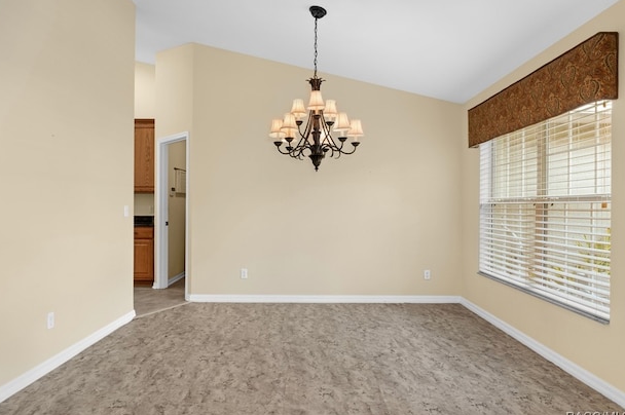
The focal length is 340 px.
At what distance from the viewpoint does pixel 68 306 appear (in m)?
2.78

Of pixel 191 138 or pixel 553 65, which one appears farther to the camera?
pixel 191 138

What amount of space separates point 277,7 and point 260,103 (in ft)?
4.56

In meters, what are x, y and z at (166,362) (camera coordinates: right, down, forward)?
(-1.17, 1.24, 2.71)

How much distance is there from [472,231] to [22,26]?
4.63 meters

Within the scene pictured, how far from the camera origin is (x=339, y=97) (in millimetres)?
4458

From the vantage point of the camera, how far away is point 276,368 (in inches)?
102

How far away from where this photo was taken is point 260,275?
173 inches

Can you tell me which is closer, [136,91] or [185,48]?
[185,48]

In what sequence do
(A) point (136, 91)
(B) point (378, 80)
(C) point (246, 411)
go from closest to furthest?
1. (C) point (246, 411)
2. (B) point (378, 80)
3. (A) point (136, 91)

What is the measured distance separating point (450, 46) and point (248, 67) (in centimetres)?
252

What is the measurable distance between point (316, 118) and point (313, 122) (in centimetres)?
9

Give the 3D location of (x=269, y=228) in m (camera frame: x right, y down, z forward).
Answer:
(-0.56, 0.28, 4.42)

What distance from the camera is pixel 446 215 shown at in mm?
4431

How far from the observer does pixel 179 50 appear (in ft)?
15.0

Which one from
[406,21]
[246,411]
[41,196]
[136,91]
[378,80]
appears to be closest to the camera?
[246,411]

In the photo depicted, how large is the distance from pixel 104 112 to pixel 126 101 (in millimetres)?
424

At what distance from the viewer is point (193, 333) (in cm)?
331

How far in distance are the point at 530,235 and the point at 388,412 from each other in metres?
2.16

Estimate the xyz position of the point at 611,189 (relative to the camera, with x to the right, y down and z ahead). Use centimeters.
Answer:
(197, -12, 223)

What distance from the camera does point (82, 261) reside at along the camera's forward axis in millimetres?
2951

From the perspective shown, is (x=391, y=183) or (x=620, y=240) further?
(x=391, y=183)

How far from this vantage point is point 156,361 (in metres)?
2.72
